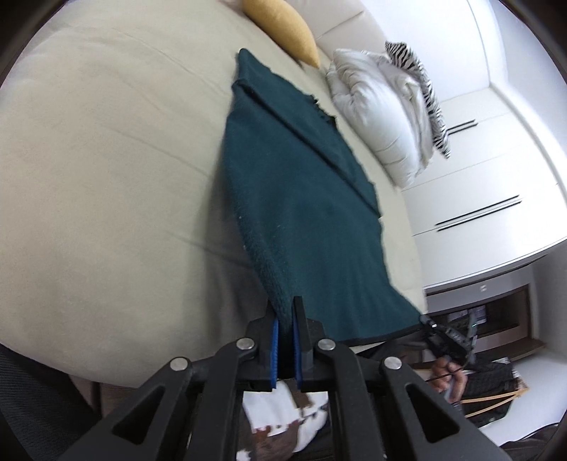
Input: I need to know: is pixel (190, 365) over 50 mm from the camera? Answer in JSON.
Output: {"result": true}
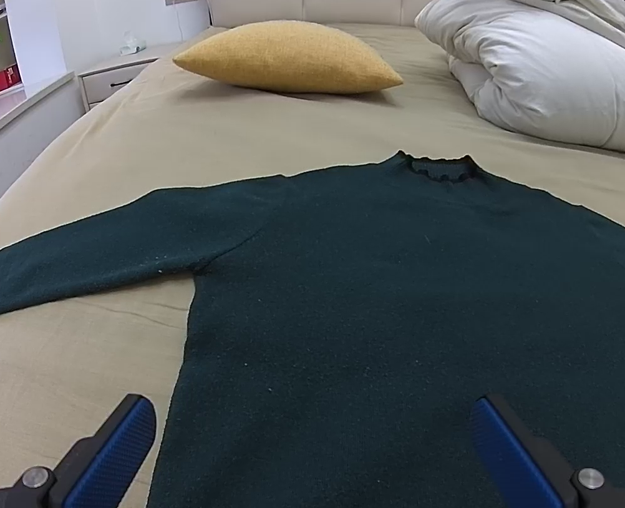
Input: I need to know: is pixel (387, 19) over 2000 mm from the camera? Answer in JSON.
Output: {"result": false}
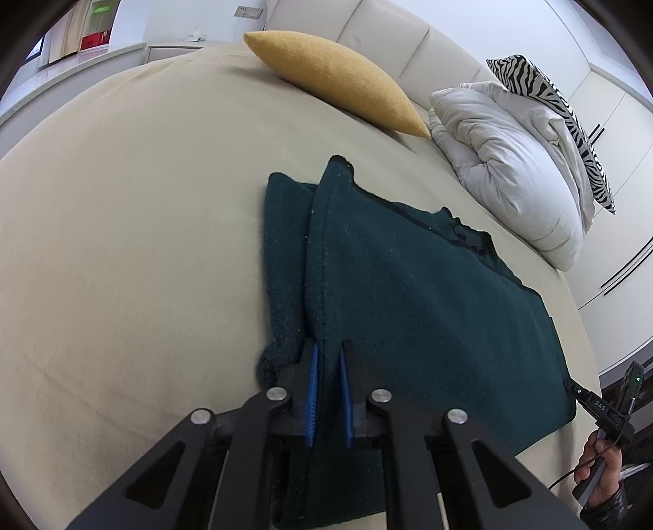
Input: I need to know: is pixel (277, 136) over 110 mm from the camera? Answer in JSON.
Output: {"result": true}
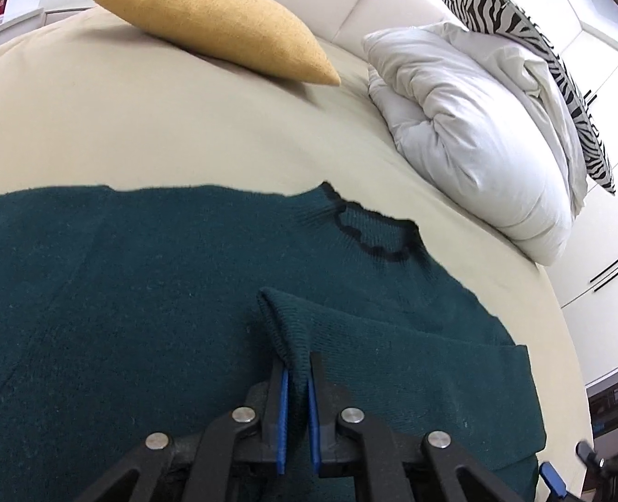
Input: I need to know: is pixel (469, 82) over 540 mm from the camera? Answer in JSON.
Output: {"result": false}
